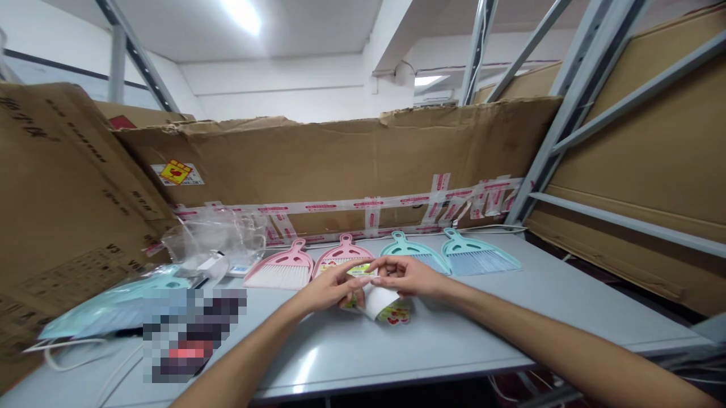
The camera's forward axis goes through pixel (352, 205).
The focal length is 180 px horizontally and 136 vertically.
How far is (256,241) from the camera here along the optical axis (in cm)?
49.5

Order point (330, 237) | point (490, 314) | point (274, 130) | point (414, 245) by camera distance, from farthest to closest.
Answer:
1. point (330, 237)
2. point (414, 245)
3. point (274, 130)
4. point (490, 314)

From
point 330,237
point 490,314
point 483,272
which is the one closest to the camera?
point 490,314

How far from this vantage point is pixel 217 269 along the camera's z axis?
0.45 meters

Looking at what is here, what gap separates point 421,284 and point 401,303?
0.12 metres

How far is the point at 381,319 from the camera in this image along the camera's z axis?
0.34 meters

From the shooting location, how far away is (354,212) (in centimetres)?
53.6

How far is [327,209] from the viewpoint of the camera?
0.51 m

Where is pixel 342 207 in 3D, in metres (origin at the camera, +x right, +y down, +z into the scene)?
(-0.027, 0.008, 0.503)

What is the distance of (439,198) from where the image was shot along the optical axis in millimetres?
520

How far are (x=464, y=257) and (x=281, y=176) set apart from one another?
55.2 cm

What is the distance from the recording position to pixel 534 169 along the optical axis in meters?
0.50

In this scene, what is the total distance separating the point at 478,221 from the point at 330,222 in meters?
0.52

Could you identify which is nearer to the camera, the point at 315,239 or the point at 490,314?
the point at 490,314

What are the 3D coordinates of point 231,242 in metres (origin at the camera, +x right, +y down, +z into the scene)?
(-0.322, 0.132, 0.483)

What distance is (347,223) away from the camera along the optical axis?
1.882ft

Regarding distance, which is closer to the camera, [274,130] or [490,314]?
[490,314]

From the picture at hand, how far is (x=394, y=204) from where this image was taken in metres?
0.52

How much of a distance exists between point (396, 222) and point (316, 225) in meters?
0.26

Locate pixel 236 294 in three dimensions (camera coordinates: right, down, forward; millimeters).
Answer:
(-265, 272, 412)

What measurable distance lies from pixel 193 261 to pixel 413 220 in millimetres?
655

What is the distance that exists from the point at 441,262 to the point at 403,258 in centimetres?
19.5

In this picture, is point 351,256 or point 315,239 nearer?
point 351,256
